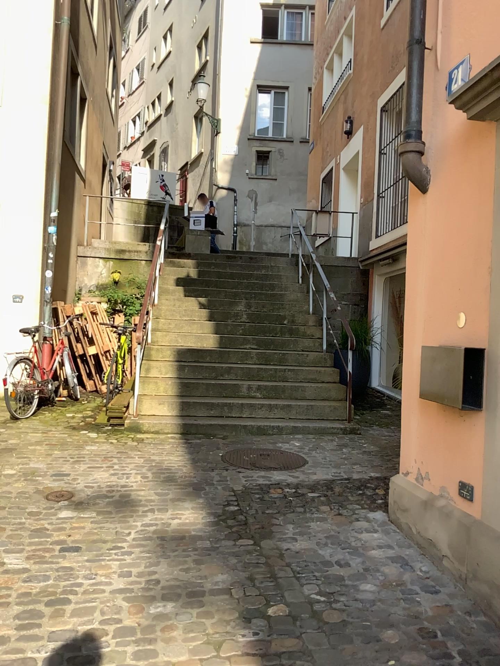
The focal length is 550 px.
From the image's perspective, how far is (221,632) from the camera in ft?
7.13

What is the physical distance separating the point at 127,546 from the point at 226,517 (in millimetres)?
656

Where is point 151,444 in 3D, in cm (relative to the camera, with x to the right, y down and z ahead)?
(-87, 99, 481)

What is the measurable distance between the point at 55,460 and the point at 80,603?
2147 mm

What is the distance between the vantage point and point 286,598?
2.43 metres

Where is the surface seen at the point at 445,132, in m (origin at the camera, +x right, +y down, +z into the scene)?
(1.02, -1.05, 2.91)

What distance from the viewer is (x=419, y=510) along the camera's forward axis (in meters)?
2.97

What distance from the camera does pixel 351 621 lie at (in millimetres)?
2270

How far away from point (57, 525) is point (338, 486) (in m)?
1.87

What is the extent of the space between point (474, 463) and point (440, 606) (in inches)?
25.3

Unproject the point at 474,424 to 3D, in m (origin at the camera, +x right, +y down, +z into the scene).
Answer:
(1.04, 0.43, 2.58)

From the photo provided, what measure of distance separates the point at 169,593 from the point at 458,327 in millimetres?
1861

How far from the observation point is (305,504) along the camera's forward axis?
3.54m

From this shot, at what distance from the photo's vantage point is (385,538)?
10.1 ft

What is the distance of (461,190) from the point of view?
2.78 meters

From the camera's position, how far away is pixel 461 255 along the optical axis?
9.10 ft

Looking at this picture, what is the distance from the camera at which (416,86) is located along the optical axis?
3.27m
